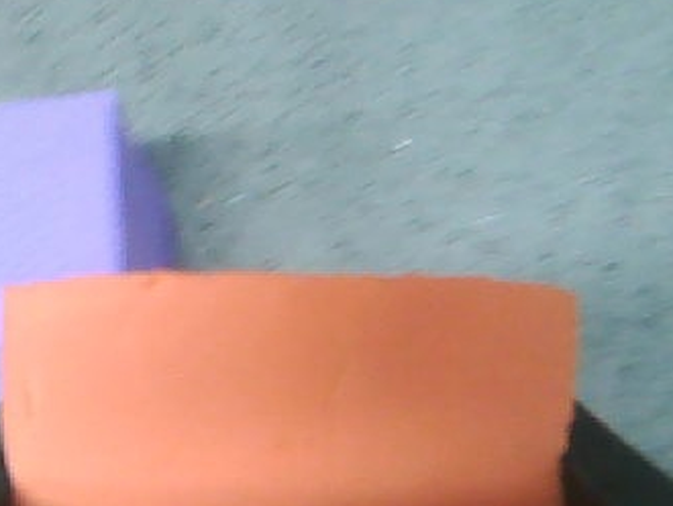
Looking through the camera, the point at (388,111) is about 11.6 inches away.
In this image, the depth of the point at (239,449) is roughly 3.5 inches.
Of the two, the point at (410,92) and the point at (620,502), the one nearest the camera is the point at (620,502).
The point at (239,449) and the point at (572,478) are 1.2 inches apart.
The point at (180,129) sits 11.6 inches from the camera.
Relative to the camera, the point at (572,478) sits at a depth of 3.8 inches.
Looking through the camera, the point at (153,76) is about 11.9 inches away.
